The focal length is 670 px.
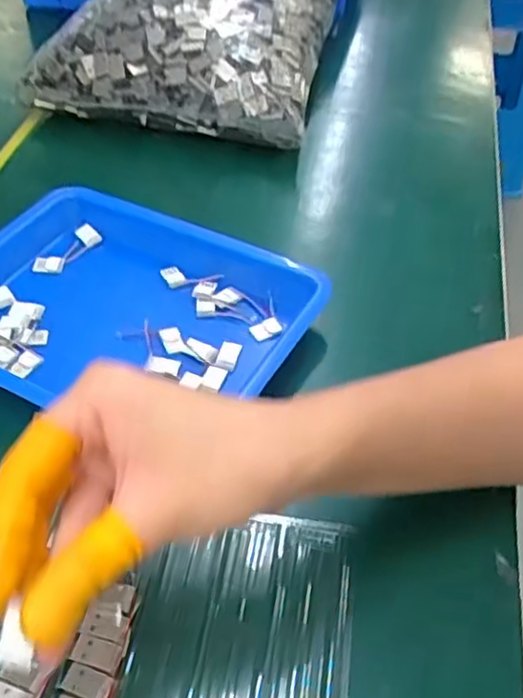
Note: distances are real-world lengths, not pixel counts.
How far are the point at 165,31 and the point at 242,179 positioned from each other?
12.2 centimetres

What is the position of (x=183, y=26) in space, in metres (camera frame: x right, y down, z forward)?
(-0.060, -0.240, 0.533)

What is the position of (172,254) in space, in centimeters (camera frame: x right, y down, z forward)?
(-5.9, -6.1, 45.1)

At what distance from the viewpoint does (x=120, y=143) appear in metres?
0.580

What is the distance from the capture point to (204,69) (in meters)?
0.529

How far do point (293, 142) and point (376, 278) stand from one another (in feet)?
0.402

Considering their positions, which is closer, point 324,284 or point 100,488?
point 100,488

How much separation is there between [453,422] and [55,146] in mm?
449

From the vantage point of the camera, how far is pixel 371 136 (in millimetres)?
593

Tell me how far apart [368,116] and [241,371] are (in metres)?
0.326

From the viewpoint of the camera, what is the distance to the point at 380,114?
0.627 m

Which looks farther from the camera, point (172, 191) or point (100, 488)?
point (172, 191)

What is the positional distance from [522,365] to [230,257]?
19.8 centimetres

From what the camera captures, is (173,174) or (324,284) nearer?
(324,284)

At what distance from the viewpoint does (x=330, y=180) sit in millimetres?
545

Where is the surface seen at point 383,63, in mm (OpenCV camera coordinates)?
(121, -285, 726)

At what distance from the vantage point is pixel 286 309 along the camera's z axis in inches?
17.09

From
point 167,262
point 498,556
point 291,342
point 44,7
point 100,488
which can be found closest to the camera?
point 100,488

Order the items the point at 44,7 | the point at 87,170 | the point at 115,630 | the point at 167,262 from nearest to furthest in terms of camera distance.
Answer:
the point at 115,630 < the point at 167,262 < the point at 87,170 < the point at 44,7

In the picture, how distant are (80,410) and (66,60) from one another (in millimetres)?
427

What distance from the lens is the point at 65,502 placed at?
0.763 ft

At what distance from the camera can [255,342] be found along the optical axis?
40.8 cm

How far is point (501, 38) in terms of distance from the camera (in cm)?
167.0
